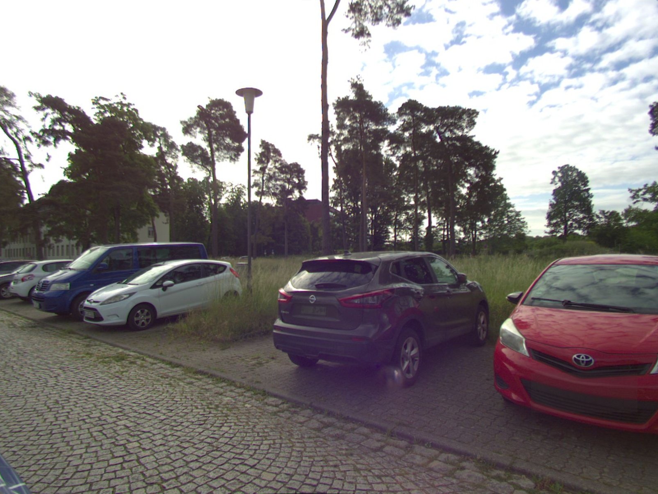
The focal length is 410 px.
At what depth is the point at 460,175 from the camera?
161ft

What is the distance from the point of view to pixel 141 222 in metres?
44.3

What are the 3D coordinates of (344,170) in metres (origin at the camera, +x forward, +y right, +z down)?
(50.58, 1.83, -9.17)

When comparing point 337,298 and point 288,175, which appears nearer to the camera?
point 337,298

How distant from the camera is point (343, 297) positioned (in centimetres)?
465

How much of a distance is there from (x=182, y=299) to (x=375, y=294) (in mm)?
6400

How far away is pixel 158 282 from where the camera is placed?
9.25m

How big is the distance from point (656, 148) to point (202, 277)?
4383 centimetres

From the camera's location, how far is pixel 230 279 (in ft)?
29.8

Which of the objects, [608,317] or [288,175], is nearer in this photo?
[608,317]

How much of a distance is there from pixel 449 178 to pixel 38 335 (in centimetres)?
4713

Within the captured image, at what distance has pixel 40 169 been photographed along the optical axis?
4253cm

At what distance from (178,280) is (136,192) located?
25.7 m

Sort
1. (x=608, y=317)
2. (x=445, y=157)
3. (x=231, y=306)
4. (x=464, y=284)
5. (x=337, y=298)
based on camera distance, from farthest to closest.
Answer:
(x=445, y=157)
(x=231, y=306)
(x=464, y=284)
(x=337, y=298)
(x=608, y=317)

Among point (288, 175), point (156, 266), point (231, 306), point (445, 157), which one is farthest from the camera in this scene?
point (288, 175)

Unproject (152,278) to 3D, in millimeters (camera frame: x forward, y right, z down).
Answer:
(9143, -4001, 703)

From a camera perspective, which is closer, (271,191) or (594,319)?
(594,319)

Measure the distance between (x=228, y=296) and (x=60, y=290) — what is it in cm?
443

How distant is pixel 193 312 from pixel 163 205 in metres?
64.6

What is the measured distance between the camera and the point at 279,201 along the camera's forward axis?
7101cm

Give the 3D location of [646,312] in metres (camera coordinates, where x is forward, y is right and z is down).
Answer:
(3.79, 2.81, 0.57)

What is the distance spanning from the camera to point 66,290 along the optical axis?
981cm

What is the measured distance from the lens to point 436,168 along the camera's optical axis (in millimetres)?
53822
